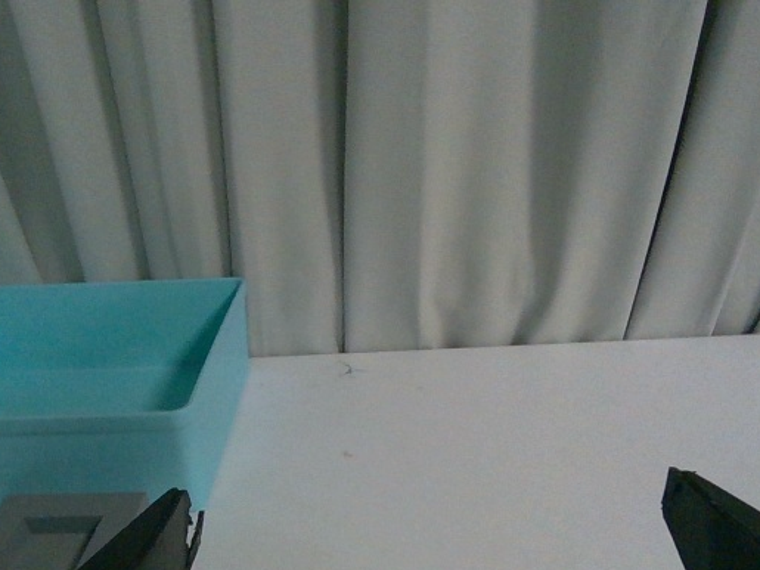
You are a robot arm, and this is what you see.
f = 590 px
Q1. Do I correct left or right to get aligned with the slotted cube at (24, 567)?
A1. left

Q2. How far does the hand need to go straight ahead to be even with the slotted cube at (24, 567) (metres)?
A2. 0.153 m

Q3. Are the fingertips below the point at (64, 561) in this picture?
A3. no

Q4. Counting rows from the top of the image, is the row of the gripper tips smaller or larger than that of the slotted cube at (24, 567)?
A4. smaller

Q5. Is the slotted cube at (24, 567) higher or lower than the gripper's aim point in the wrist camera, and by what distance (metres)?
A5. 0.200 m down

